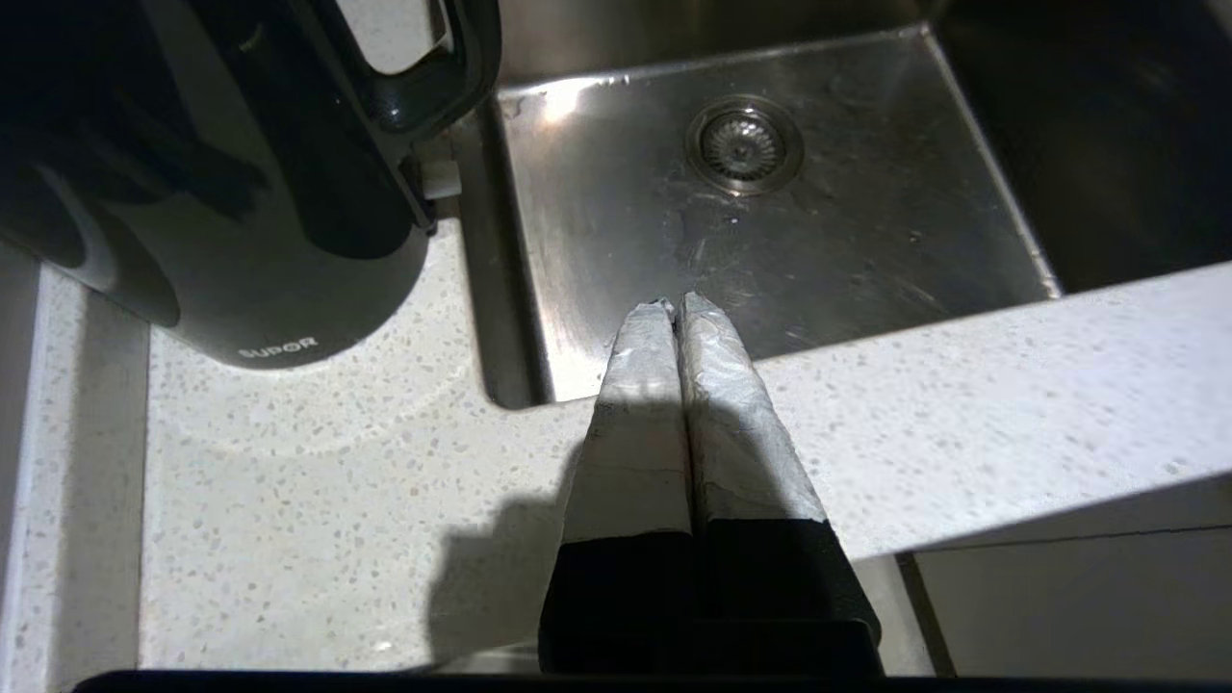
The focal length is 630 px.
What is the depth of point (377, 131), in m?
0.248
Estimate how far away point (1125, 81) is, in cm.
46.4
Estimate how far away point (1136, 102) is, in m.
0.459
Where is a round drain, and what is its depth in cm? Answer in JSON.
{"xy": [742, 141], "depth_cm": 61.5}
